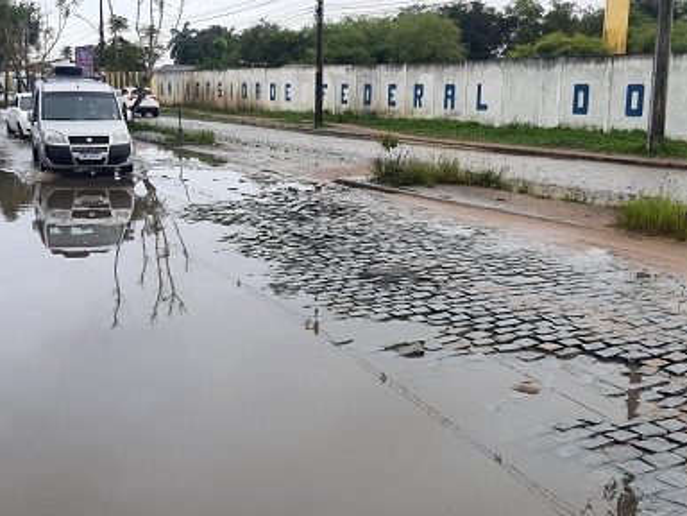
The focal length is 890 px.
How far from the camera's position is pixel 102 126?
18.2 meters

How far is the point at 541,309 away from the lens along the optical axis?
25.2 ft

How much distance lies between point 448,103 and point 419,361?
116 feet

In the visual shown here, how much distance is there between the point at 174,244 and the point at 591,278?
15.9 ft

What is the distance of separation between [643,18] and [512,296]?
67.9 meters

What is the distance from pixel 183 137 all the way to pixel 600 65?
1507 centimetres

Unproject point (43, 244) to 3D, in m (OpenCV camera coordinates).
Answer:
(-3.54, -0.16, 10.58)

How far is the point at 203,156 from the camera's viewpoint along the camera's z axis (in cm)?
2371

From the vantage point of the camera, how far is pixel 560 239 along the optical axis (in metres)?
11.6

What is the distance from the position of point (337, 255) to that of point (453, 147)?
21.3m

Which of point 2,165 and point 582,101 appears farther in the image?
point 582,101

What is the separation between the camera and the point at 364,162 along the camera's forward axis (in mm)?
23541

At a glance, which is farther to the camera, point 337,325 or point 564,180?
point 564,180

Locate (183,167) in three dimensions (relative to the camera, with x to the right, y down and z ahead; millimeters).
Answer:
(-3694, -2086, 20632)

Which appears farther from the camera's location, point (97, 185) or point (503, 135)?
point (503, 135)

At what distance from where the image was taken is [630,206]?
40.4 ft

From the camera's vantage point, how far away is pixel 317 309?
7.66m

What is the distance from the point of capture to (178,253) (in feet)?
33.3

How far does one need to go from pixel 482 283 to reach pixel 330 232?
3537 mm

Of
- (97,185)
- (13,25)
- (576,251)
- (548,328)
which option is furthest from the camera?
(13,25)

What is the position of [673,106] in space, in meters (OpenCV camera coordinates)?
(10.87, -4.98, 29.19)

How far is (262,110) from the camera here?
57642mm

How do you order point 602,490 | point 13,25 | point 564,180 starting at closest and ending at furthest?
point 602,490 < point 564,180 < point 13,25
